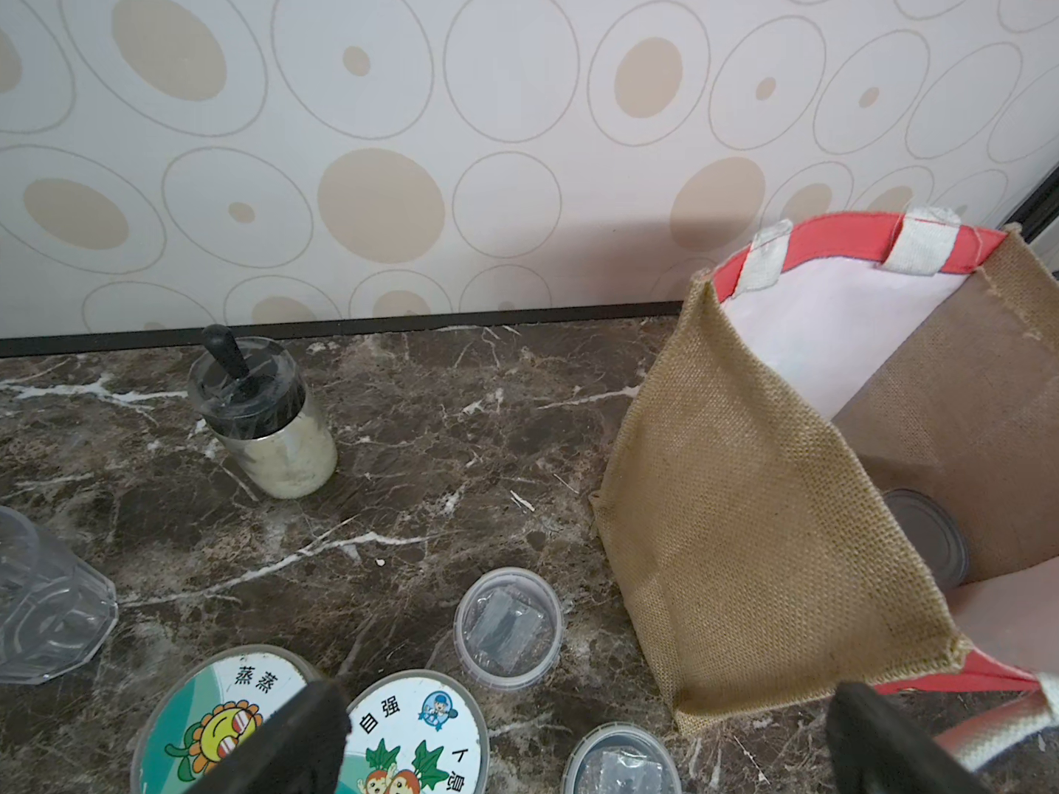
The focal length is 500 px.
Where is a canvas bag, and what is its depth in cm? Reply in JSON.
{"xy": [880, 353], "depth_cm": 40.0}
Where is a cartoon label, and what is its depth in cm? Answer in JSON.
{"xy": [230, 698], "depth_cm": 25.2}
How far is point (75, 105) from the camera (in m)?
0.329
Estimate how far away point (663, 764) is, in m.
0.289
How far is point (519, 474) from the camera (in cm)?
43.8
